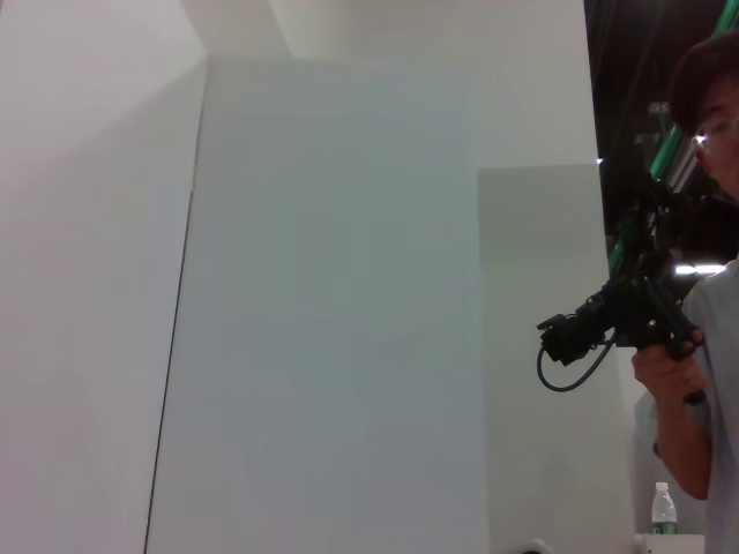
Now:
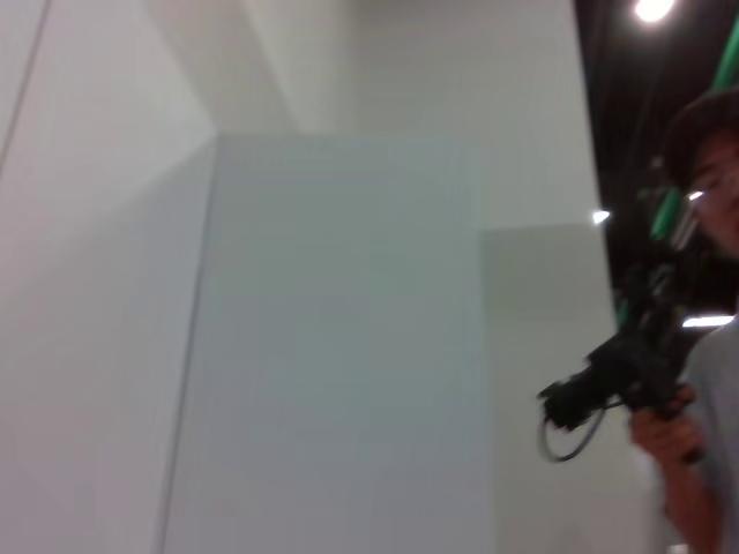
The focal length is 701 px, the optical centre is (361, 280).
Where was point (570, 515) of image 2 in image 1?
[553, 453]
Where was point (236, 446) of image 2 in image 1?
[227, 374]
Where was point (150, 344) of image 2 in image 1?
[141, 270]
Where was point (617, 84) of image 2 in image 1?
[618, 26]
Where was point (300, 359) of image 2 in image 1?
[293, 290]
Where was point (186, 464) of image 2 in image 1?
[177, 391]
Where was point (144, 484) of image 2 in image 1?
[136, 409]
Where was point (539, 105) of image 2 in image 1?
[540, 43]
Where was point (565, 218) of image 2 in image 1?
[561, 161]
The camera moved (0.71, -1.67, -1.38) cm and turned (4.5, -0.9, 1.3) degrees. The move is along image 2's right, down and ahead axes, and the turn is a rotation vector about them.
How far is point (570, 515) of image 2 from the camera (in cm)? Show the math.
Same point in image 1: (553, 453)
Lens distortion: small
Without the rotation = (553, 453) rotated by (-4.5, 0.9, -1.3) degrees = (574, 509)
Disparity in y = 509 - 515 = -6 px, too small to triangulate
Depth ~ 183.9 cm
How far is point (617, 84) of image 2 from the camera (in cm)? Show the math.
Same point in image 1: (618, 26)
Lens distortion: small
Without the rotation = (618, 26) rotated by (-4.5, 0.9, -1.3) degrees = (619, 80)
Disparity in y = 80 - 84 = -4 px, too small to triangulate
Depth ~ 469.8 cm
